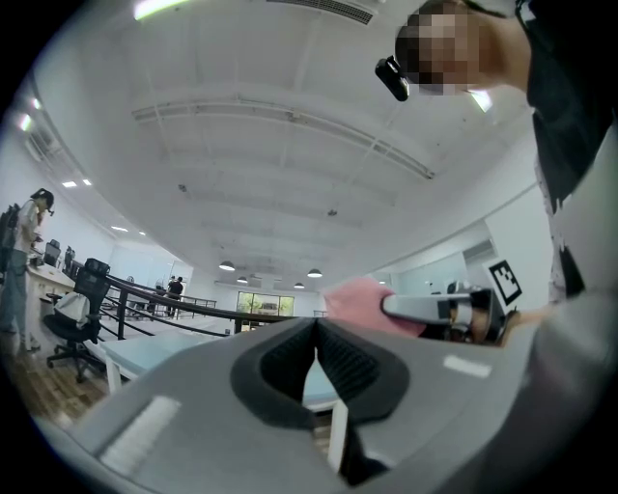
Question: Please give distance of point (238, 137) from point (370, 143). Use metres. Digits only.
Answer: 2.30

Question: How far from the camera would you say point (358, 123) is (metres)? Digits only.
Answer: 1.72

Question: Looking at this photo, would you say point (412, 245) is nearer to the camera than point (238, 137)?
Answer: No.

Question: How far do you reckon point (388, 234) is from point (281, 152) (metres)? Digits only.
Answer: 3.25

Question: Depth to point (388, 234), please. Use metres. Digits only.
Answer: 3.65

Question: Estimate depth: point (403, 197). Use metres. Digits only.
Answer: 3.19

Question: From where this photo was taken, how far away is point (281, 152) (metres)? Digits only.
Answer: 2.48

